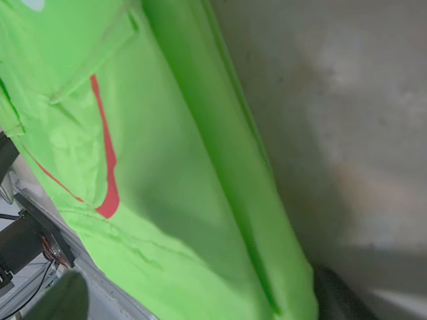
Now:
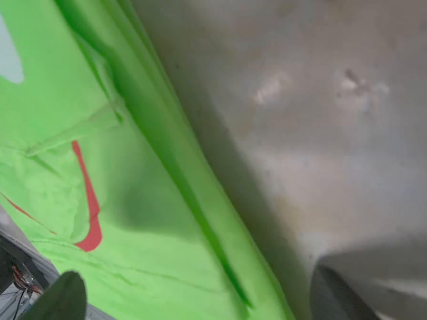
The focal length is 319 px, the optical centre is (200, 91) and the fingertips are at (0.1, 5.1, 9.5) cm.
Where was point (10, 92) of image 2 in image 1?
[33, 23]
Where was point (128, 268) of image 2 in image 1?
[146, 241]
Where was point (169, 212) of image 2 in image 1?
[190, 170]
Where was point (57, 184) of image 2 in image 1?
[79, 137]
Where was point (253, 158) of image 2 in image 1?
[312, 115]
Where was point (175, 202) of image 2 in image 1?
[197, 156]
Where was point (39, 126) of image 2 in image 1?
[60, 63]
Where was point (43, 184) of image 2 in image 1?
[66, 138]
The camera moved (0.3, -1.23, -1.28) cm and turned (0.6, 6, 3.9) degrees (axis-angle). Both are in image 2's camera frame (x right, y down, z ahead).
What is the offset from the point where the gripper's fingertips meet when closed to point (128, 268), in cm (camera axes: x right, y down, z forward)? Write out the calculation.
In image 1: (146, 241)
Lens distortion: small, but non-square pixels can throw off triangulation
Depth ~ 14.1 cm
Right of the camera ~ -3.1 cm
Down from the camera ~ 7.3 cm
Offset = (right, down, depth) - fingertips = (-3.1, 7.3, 14.1) - (0.1, 5.1, 9.5) = (-3.2, 2.2, 4.6) cm
If I closed now, would that point be between the fingertips? no
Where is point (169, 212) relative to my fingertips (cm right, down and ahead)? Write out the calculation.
In image 1: (190, 170)
Lens distortion: small, but non-square pixels can throw off triangulation
Depth ~ 9.5 cm
Right of the camera ~ -0.9 cm
Down from the camera ~ 3.4 cm
Offset = (right, down, depth) - fingertips = (-0.9, 3.4, 9.5) - (0.1, 5.1, 9.5) = (-1.0, -1.7, 0.0) cm
If I closed now, would that point be between the fingertips? maybe
